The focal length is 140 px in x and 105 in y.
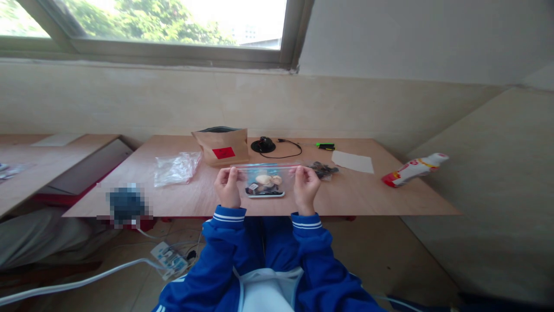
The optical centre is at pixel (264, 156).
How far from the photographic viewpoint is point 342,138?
786 mm

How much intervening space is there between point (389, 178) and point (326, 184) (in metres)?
0.24

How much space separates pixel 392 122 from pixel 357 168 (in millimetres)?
406

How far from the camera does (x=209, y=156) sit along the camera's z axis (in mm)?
523

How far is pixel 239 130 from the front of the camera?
0.45 m

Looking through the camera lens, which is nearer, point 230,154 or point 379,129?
point 230,154

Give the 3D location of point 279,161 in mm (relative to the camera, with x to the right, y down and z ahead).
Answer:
(66, 27, 598)

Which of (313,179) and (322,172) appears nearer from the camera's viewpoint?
(313,179)

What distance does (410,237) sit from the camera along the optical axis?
0.86 m

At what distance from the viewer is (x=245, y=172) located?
325 millimetres

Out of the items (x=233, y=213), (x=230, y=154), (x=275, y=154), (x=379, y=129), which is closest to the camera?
(x=233, y=213)

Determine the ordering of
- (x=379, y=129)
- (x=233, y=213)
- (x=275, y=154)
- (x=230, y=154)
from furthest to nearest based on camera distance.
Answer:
(x=379, y=129)
(x=275, y=154)
(x=230, y=154)
(x=233, y=213)

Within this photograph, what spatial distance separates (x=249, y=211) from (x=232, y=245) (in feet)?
0.56

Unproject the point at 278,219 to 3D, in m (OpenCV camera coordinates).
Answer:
(0.044, 0.255, 0.425)

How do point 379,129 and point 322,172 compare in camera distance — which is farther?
point 379,129

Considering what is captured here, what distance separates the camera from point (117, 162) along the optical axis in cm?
71.9

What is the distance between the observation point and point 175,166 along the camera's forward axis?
1.788 feet

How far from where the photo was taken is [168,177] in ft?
1.66

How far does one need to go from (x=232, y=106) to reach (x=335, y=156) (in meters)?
0.56

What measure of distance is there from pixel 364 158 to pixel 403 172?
0.19 metres

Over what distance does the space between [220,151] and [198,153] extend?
206mm

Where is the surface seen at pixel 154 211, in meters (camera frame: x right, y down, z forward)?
(-0.331, 0.220, 0.416)

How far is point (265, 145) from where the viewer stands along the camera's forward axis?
678 mm
